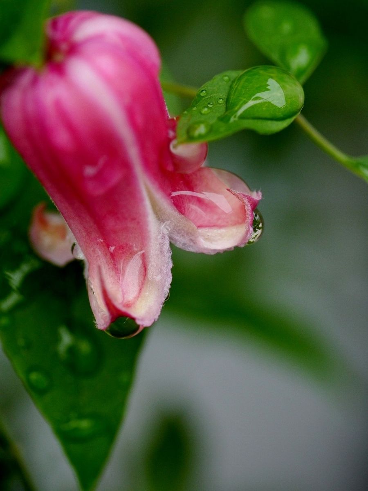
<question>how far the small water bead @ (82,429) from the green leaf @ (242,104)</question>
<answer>40 mm</answer>
